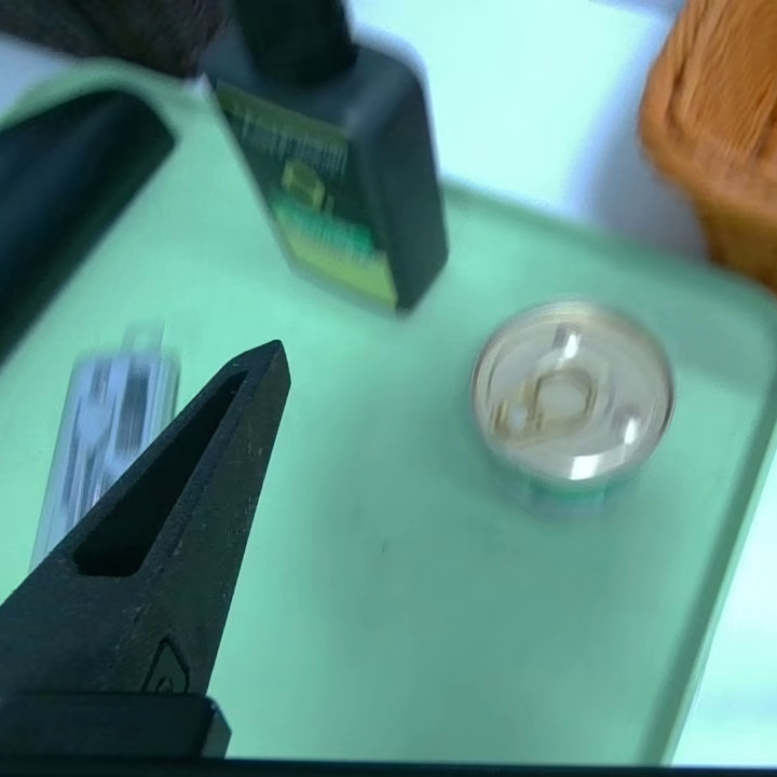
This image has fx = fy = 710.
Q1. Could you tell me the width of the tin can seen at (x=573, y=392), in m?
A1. 0.067 metres

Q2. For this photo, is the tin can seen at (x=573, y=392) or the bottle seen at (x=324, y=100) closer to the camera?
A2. the bottle

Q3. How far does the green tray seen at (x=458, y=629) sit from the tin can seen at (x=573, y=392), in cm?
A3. 8.7 centimetres

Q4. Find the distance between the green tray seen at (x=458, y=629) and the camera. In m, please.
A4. 0.231 metres

